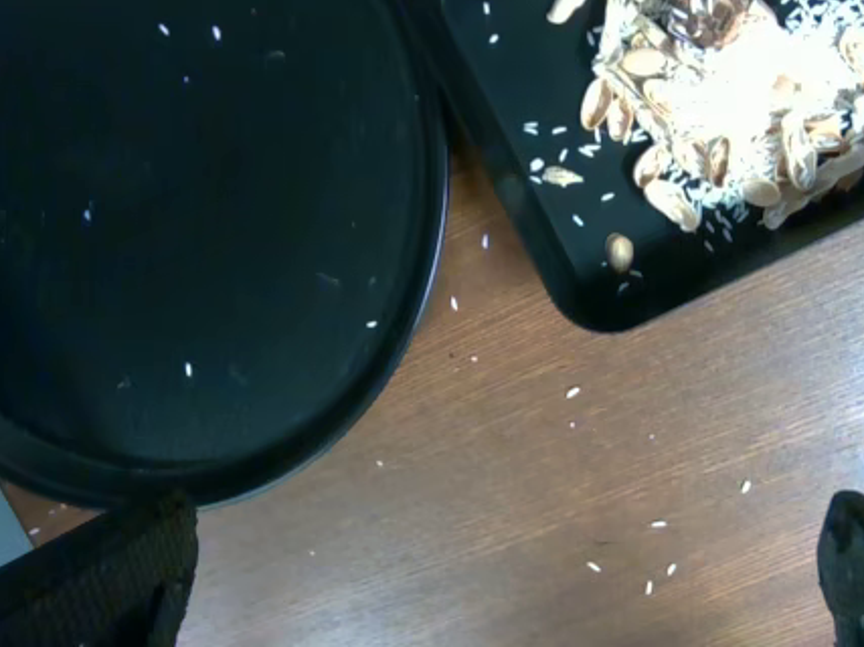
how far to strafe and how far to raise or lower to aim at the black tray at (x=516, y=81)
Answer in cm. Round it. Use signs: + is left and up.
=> (0, 3)
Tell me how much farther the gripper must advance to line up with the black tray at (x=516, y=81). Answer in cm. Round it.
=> 24
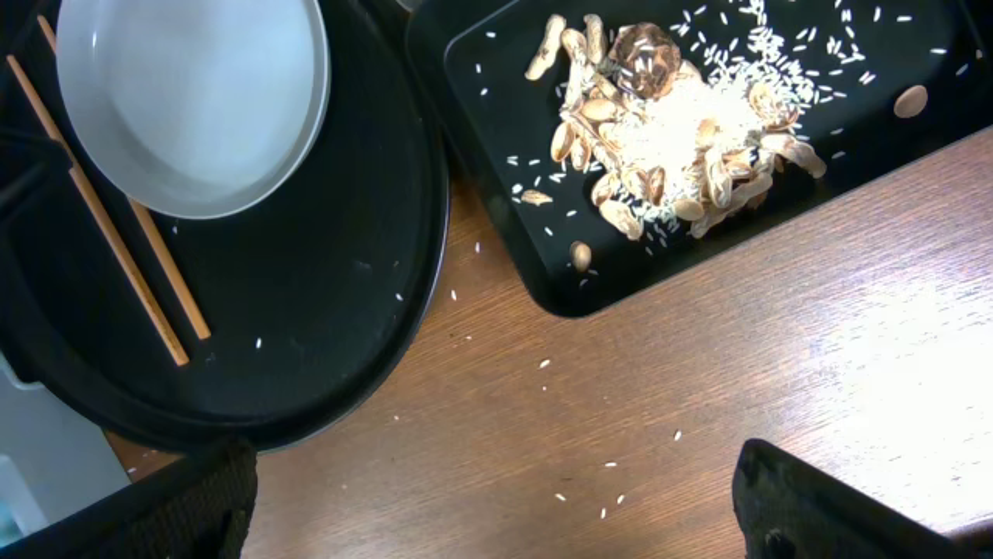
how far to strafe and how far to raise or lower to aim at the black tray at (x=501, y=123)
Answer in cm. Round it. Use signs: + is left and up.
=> (0, 3)
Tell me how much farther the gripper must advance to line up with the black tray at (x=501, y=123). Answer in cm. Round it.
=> 24
